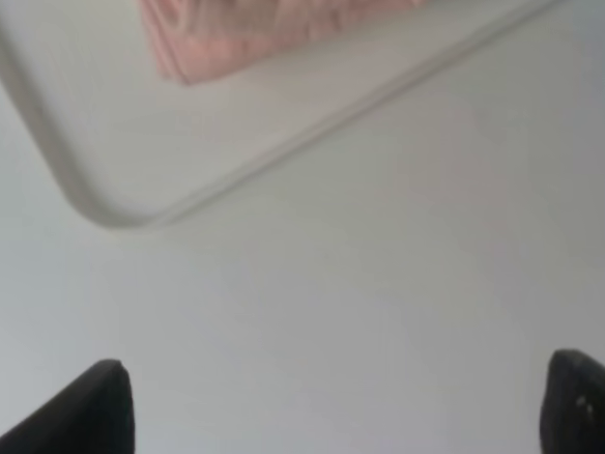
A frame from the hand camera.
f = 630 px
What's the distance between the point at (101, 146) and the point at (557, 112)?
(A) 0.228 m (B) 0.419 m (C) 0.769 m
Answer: (A) 0.228 m
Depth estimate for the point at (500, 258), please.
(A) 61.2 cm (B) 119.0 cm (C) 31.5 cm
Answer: (C) 31.5 cm
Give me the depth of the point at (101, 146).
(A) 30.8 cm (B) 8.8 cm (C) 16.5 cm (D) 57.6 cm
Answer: (A) 30.8 cm
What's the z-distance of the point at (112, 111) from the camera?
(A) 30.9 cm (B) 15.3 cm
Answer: (A) 30.9 cm
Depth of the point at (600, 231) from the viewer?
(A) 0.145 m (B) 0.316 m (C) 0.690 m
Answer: (B) 0.316 m
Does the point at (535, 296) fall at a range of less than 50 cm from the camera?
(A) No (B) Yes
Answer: (B) Yes
